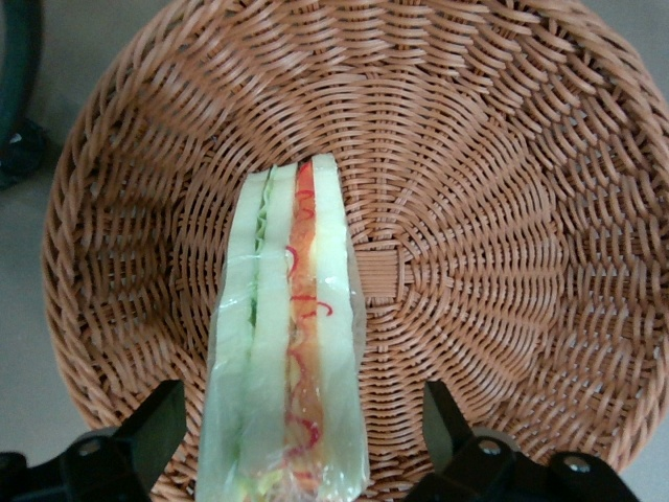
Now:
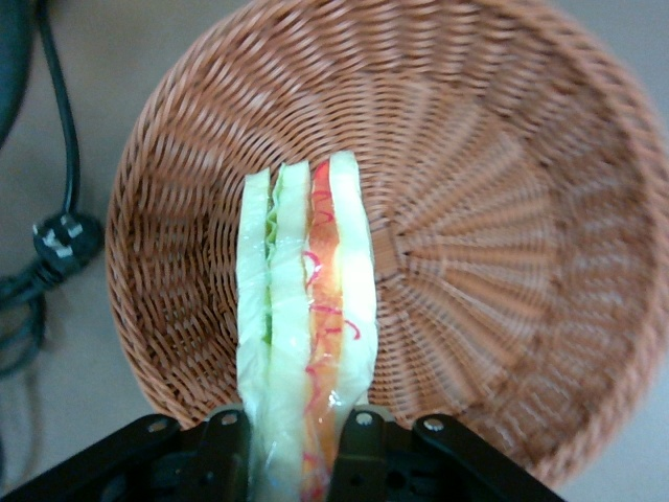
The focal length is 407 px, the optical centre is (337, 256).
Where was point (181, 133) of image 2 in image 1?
[191, 68]
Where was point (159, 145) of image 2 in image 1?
[159, 75]
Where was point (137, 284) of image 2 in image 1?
[84, 238]
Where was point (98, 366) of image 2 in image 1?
[0, 309]
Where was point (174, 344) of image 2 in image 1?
[112, 318]
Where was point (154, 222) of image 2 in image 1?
[126, 165]
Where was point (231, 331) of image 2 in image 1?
[183, 313]
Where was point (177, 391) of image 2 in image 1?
[104, 376]
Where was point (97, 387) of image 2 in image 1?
out of view
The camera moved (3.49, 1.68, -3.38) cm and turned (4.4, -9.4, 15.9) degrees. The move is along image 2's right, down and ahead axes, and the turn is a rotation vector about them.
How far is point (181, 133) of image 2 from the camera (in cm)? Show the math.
Match in image 1: (191, 68)
Lens distortion: small
Without the rotation = (191, 68) rotated by (-4.4, 9.4, -15.9) degrees = (227, 147)
Disparity in x = 227 − 181 = 46 px
Pixels from centre = 227 − 337 = -110 px
Depth = (focal length × move right − pixels from centre × move ahead) ÷ disparity = (407 × 3.49 − (-110) × (-3.38)) ÷ 46 = (1420.43 − 371.8) ÷ 46 = 1048.63 ÷ 46 = 22.8 cm
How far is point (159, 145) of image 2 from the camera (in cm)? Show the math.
Match in image 1: (159, 75)
Lens distortion: small
Without the rotation = (159, 75) rotated by (-4.4, 9.4, -15.9) degrees = (202, 162)
Disparity in x = 202 − 159 = 43 px
Pixels from centre = 202 − 337 = -135 px
Depth = (focal length × move right − pixels from centre × move ahead) ÷ disparity = (407 × 3.49 − (-135) × (-3.38)) ÷ 43 = (1420.43 − 456.3) ÷ 43 = 964.13 ÷ 43 = 22.4 cm
